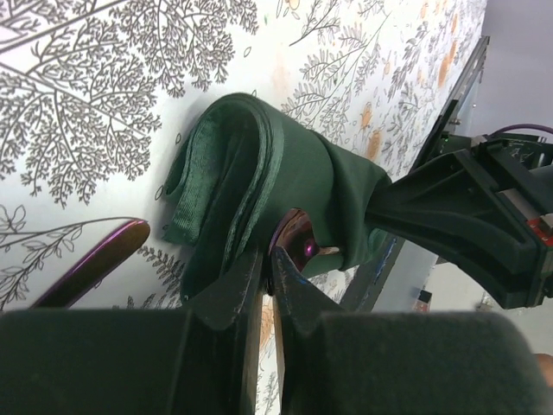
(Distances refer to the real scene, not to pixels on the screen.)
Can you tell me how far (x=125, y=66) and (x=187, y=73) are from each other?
0.94 inches

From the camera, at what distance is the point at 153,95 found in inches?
4.48

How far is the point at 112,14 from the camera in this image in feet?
0.317

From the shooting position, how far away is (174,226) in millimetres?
127

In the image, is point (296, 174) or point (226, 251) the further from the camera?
point (296, 174)

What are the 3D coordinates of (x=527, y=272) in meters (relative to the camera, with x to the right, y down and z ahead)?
(0.152, 0.037, 0.197)

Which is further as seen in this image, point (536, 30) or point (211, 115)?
point (536, 30)

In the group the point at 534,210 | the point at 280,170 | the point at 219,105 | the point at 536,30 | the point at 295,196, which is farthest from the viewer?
the point at 536,30

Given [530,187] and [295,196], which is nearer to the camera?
[295,196]

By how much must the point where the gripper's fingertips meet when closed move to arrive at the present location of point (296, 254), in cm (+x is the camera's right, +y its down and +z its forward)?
(1.3, 0.2, 0.2)

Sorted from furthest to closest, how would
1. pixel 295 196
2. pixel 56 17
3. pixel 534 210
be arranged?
pixel 534 210, pixel 295 196, pixel 56 17

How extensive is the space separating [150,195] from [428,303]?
874mm

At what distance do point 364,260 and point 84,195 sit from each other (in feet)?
0.756

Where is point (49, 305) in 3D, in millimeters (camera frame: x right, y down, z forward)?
(-68, 29, 104)

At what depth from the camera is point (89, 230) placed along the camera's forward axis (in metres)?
0.108

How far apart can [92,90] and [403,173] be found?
1.213 ft

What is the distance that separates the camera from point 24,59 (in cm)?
8.3

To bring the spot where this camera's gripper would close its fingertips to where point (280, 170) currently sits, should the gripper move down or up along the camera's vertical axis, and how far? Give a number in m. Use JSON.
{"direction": "up", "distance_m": 0.035}

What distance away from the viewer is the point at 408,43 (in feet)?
0.980

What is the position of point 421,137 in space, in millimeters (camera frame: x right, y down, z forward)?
(190, -92, 422)

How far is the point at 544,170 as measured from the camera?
0.218 metres

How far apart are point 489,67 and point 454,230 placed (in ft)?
1.976

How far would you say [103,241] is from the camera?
0.113m

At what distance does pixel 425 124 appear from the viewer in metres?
0.425

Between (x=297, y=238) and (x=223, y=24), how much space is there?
0.092 metres

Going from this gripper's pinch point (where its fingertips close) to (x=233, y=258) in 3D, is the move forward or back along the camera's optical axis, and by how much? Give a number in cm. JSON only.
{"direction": "back", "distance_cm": 2.0}

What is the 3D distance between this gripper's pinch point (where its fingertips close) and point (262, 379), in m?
0.135
